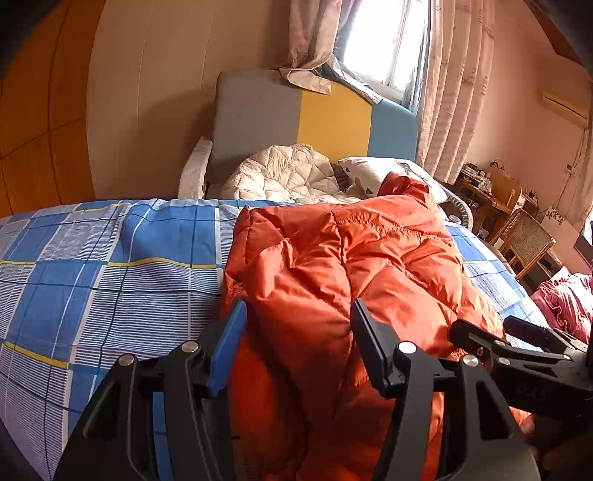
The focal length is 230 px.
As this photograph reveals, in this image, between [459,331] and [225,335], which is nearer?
[225,335]

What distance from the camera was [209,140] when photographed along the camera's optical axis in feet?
2.819

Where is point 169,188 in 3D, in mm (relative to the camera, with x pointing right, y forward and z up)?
(-794, 1259, 369)

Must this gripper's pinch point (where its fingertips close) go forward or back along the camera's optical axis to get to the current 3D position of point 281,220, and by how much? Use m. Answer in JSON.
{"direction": "forward", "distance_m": 0.085}

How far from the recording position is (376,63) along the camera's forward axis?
106.3 cm

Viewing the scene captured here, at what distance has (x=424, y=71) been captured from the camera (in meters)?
0.912

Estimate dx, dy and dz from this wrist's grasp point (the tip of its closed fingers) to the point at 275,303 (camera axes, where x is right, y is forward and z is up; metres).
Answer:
(-0.011, 0.002, 0.002)

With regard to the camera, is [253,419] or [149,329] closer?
[253,419]

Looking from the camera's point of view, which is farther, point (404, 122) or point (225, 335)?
point (404, 122)

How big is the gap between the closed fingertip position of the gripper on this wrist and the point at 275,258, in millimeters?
47

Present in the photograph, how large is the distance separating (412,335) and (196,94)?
1.374 metres

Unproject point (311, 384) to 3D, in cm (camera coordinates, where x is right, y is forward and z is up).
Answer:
(0.9, 10.9, -7.5)

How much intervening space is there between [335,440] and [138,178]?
158.1 centimetres

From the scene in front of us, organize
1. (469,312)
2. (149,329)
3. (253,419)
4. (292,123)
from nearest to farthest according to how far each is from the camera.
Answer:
1. (253,419)
2. (469,312)
3. (149,329)
4. (292,123)

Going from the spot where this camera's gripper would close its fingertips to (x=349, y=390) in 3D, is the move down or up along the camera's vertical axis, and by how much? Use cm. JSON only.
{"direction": "down", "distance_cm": 3.8}

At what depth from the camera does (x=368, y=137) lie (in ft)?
3.391

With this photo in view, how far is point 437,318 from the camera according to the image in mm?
131

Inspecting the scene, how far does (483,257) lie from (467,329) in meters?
0.550

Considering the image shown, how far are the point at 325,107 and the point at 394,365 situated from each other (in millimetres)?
1104

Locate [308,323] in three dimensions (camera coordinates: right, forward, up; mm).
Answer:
(7, 122, -42)

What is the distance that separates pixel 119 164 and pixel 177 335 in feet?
4.834

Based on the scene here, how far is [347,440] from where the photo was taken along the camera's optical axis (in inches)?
3.39

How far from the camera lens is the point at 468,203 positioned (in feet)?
4.822

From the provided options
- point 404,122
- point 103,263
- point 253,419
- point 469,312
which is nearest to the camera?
point 253,419

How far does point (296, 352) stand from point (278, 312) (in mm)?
26

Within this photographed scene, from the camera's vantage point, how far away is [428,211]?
0.228 meters

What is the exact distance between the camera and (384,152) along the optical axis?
1.095 meters
